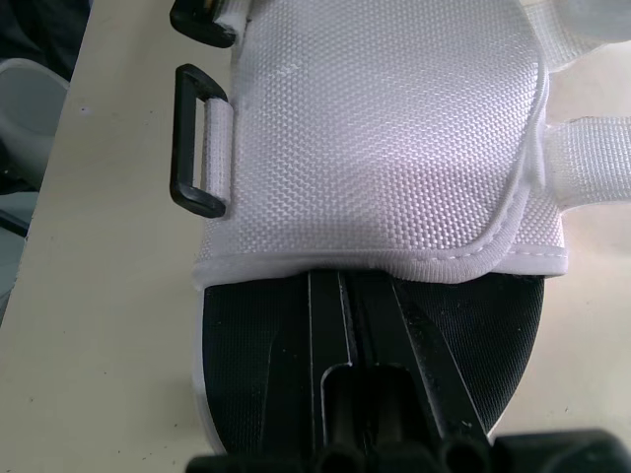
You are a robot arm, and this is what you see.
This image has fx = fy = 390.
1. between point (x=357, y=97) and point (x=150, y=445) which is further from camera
Point (x=150, y=445)
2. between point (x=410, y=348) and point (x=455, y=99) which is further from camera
Point (x=455, y=99)
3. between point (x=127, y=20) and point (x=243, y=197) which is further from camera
Point (x=127, y=20)
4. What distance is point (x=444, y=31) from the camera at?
0.096 m
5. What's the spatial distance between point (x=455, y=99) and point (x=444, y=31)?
0.019 m
